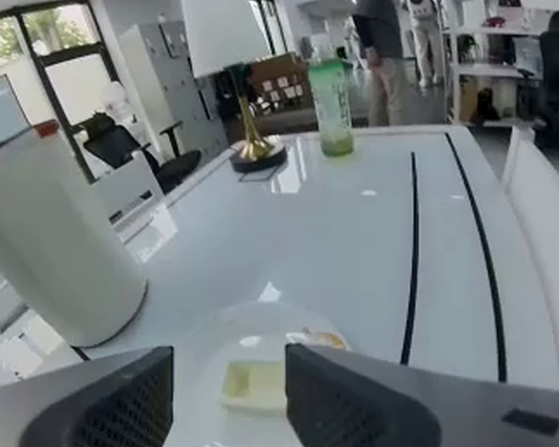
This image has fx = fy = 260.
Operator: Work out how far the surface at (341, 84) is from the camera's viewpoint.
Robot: It's 43.9 cm away.
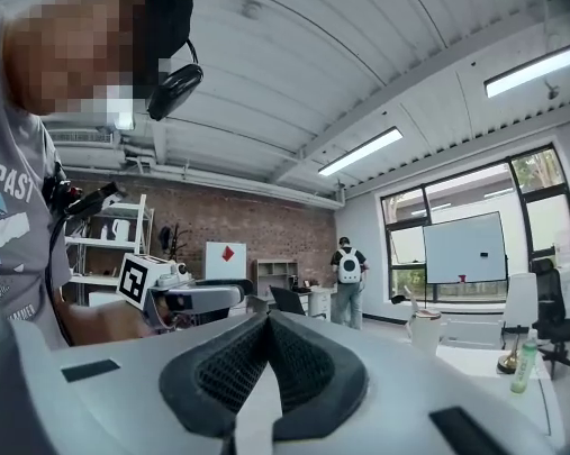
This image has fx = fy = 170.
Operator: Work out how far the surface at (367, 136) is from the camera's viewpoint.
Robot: It's 215.1 cm away.
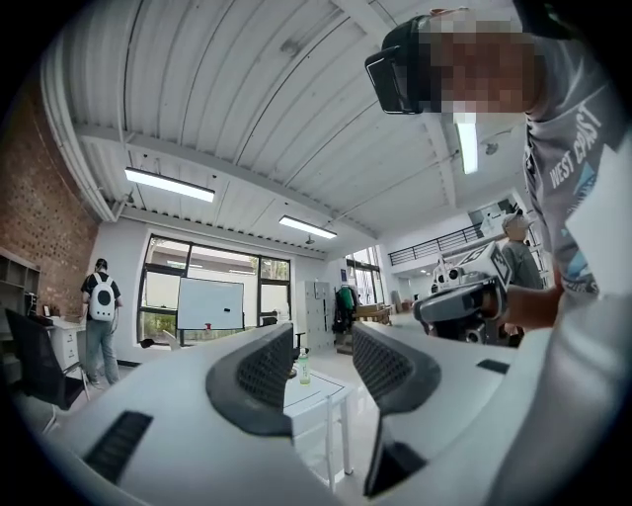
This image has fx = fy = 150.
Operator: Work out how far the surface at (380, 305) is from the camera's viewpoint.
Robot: It's 435.9 cm away.
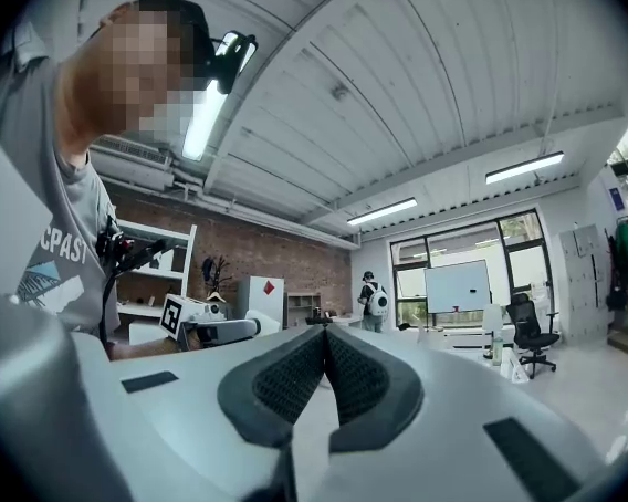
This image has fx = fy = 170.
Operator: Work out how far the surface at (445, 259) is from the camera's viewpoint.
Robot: It's 327.8 cm away.
